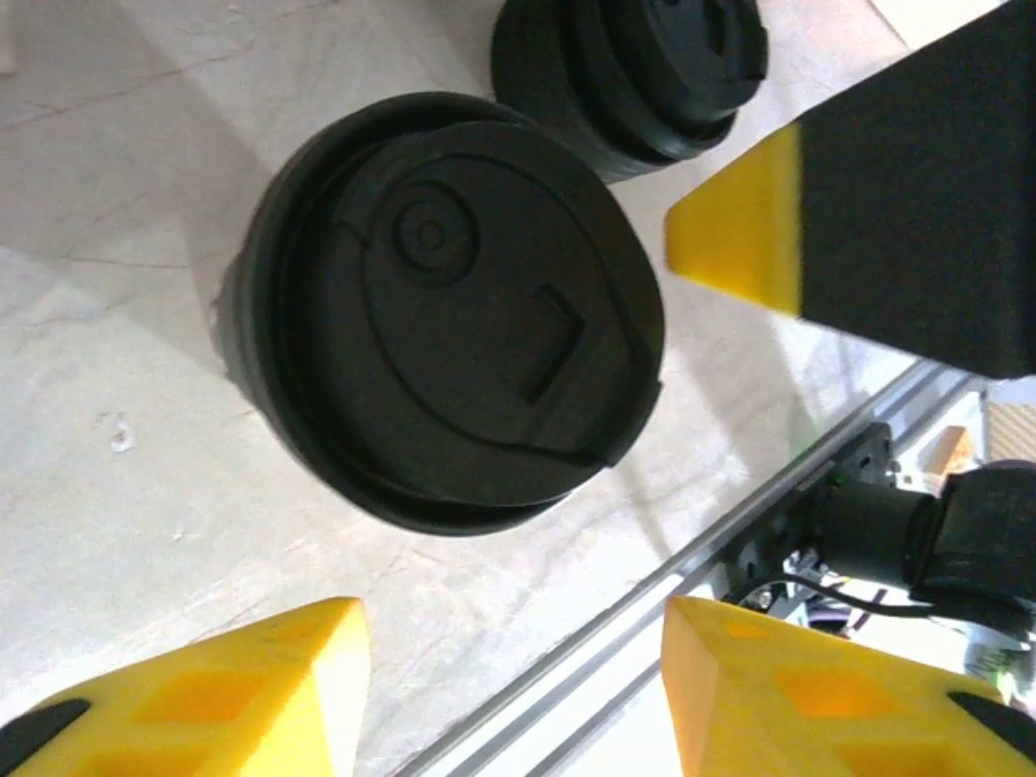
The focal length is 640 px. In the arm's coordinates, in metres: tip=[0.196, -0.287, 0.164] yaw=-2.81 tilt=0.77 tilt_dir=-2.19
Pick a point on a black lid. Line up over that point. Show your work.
Black lid: pixel (465, 343)
Spot straight below the gripper: (236, 486)
Error right in the picture ~ 0.007 m
Error up in the picture ~ 0.043 m
Picture right, in the arm's axes = (cos(yaw), sin(yaw)) = (cos(-2.81), sin(-2.81)) = (-0.946, -0.326)
Picture up, in the arm's axes = (-sin(yaw), cos(yaw)) = (0.326, -0.946)
Move = error right * picture right + error up * picture up = 0.007 * (-0.946, -0.326) + 0.043 * (0.326, -0.946) = (0.007, -0.043) m
New position = tip + move = (0.196, -0.287) + (0.007, -0.043) = (0.203, -0.330) m
Distance to move = sqrt(0.007**2 + (-0.043)**2) = 0.044 m
Lined up before the move (within 0.02 m)? 0.044 >= 0.02, so no
